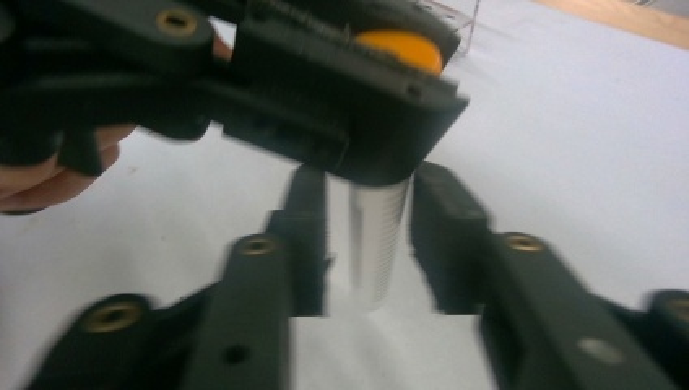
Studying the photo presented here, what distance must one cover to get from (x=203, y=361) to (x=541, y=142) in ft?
0.807

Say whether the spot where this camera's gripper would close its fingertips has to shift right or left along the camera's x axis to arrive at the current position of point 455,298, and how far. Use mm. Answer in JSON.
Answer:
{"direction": "right", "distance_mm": 17}

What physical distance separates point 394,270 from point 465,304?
0.104 metres

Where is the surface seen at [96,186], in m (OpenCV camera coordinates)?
(-0.170, -0.006, 0.241)

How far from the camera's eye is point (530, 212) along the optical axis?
20.1 centimetres

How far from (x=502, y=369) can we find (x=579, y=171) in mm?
196

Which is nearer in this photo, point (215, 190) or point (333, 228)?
point (333, 228)

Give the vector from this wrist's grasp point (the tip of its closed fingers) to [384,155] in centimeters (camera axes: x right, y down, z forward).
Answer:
(-0.2, -1.3, -5.1)

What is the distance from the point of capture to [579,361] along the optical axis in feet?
0.151

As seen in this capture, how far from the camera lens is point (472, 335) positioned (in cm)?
16.3

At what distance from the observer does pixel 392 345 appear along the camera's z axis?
0.163m

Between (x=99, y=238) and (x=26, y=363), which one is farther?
(x=99, y=238)

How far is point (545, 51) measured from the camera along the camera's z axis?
0.972 ft

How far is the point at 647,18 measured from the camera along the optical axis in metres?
0.351

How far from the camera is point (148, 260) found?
0.662 feet

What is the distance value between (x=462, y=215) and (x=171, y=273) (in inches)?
6.88

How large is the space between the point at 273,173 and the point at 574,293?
19.9 cm

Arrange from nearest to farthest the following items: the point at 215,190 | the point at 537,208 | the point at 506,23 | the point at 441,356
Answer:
1. the point at 441,356
2. the point at 537,208
3. the point at 215,190
4. the point at 506,23

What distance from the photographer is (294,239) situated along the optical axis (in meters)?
0.075

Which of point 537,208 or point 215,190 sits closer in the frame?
point 537,208

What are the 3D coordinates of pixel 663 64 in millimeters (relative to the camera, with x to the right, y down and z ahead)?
(247, -101, 272)

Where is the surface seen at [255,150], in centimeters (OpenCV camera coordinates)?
(-6.2, -3.2, 25.1)

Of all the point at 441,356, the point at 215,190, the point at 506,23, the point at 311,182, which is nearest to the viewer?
the point at 311,182

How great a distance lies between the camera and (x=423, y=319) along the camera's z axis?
170 millimetres

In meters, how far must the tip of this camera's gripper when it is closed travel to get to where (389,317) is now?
0.080

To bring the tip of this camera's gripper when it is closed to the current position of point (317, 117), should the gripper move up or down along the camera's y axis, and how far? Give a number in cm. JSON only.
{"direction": "up", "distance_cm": 1.9}

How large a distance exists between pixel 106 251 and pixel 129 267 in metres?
0.022
